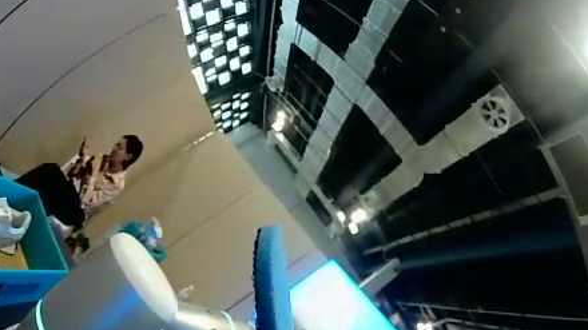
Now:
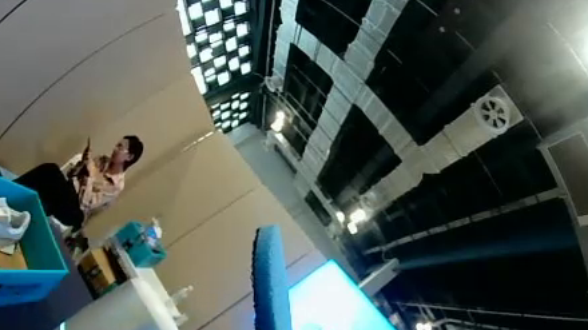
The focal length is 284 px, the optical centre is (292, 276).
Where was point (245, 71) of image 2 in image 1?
[245, 71]
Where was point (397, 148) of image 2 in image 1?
[398, 148]
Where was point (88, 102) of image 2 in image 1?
[89, 102]
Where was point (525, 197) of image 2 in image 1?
[526, 196]
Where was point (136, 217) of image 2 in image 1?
[137, 216]
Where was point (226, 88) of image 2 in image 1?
[227, 88]
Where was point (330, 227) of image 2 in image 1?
[331, 227]
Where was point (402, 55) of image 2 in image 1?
[403, 55]
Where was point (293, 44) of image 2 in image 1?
[294, 44]
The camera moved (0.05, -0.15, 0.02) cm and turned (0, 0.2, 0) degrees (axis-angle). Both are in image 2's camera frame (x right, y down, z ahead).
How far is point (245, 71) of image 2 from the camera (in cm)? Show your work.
In image 1: (245, 71)
Lens distortion: too large to triangulate
Depth by eye ≈ 524.3 cm
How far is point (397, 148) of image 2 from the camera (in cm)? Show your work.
In image 1: (398, 148)
Lens distortion: too large to triangulate
Depth by eye ≈ 436.2 cm
